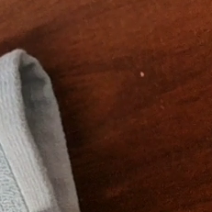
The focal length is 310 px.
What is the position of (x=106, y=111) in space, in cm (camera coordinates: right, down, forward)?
(0.0, 0.2, 10.0)

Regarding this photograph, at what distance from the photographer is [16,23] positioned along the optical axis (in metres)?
0.111

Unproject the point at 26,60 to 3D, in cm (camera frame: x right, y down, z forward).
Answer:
(-2.6, -1.5, 9.9)

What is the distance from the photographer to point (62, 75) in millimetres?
105

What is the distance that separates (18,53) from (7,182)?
0.157ft

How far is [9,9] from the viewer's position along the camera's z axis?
0.112 metres

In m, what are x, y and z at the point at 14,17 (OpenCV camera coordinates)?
(-0.035, -0.033, 0.112)

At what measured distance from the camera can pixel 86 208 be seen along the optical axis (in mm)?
101

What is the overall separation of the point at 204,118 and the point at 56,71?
52mm

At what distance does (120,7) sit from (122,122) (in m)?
0.037

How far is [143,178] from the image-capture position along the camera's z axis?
9.5 centimetres

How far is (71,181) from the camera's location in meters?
0.100

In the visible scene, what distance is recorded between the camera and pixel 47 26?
0.107 meters

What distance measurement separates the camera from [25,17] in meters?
0.110

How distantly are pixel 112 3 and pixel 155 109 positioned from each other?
0.037m

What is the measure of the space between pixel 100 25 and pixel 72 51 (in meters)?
0.013

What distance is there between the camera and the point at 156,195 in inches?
3.71

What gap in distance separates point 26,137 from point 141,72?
0.042m
